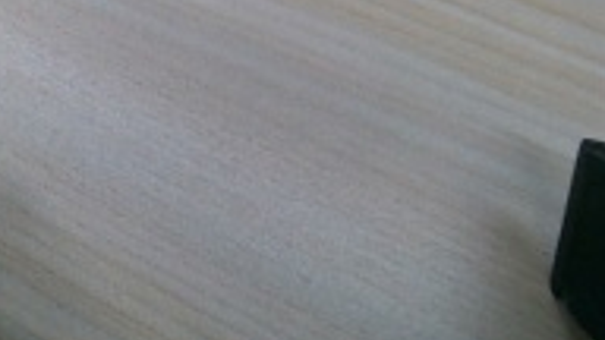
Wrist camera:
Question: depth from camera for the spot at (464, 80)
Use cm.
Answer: About 12.1 cm.

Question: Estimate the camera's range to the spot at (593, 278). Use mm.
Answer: Somewhere near 87 mm.

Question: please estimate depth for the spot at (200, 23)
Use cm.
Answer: 11.7 cm or so.

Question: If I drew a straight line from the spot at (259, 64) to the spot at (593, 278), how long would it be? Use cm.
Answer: Approximately 5.7 cm.

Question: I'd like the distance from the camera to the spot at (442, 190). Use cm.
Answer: It's 11.3 cm away.

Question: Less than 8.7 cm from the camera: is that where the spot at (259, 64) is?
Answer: Nope.

